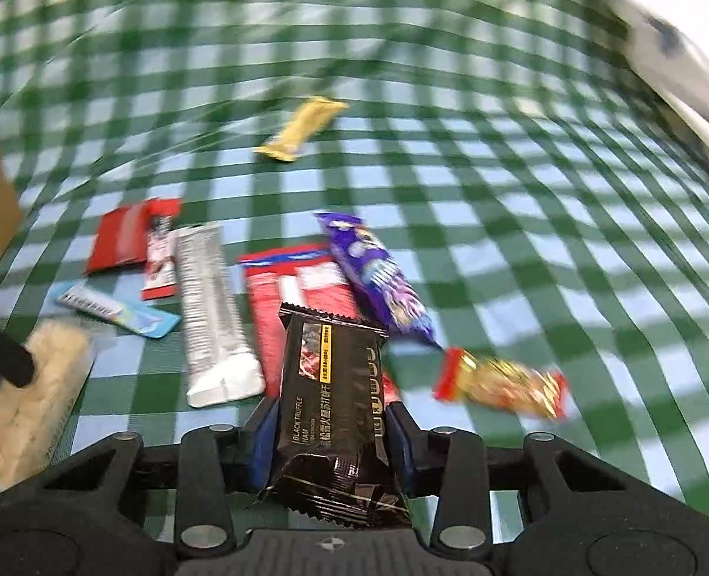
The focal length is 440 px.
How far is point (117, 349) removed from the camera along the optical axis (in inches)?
9.02

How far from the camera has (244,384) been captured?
21.1 centimetres

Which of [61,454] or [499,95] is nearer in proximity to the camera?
[61,454]

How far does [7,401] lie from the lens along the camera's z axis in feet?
0.55

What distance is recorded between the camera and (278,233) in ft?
1.02

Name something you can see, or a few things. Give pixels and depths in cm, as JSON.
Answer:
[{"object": "black truffle packet", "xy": [333, 395], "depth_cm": 12.5}]

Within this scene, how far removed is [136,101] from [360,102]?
0.828 feet

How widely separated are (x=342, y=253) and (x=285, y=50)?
30.5 cm

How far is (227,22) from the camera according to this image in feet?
1.38

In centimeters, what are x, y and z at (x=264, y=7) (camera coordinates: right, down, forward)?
(-9.9, -32.6, 42.7)

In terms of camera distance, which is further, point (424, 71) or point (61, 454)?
point (424, 71)

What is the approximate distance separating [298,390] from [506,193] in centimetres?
29.6

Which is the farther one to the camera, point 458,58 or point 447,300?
point 458,58

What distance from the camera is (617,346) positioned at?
0.771 feet

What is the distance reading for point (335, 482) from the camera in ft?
0.34

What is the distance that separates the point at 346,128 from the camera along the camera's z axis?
0.44m

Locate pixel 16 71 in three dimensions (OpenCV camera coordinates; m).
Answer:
(-0.446, -0.299, 0.403)

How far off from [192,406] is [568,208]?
12.90 inches
